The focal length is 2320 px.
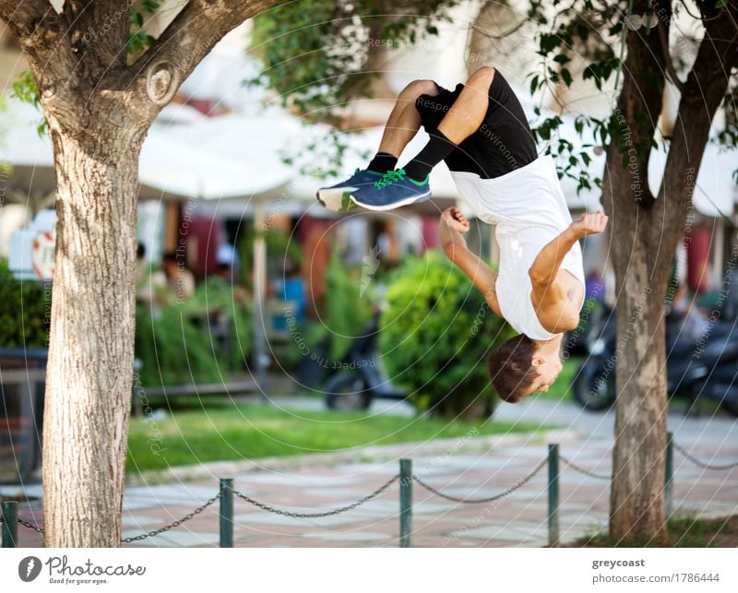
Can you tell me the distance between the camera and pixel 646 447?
15.0 m

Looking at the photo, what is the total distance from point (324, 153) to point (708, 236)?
32145 mm

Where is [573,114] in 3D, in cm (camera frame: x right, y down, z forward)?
(130, -116, 1477)

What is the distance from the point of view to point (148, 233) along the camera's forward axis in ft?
119

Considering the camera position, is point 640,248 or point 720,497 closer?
point 640,248

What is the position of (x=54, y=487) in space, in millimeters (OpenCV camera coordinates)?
(-1491, 906, 10992)

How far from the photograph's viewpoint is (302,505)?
58.5ft

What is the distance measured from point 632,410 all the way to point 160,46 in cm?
518

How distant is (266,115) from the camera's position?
3025cm

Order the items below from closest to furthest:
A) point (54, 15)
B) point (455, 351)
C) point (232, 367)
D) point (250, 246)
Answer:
1. point (54, 15)
2. point (455, 351)
3. point (232, 367)
4. point (250, 246)

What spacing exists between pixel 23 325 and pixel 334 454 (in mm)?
5082

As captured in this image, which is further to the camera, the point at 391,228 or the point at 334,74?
the point at 391,228

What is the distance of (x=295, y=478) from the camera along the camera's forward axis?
65.8ft

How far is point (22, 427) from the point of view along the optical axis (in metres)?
17.8

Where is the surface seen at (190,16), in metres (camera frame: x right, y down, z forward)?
(-0.85, -1.34, 11.08)

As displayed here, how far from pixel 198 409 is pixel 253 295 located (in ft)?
19.3

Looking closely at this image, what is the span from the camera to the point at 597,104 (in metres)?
18.2

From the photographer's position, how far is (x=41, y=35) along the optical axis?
10.8m

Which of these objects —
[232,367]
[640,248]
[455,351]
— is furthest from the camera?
[232,367]

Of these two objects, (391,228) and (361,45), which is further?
(391,228)

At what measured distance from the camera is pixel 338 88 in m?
18.9

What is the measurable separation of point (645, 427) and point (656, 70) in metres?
2.30

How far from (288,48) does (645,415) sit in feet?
17.1
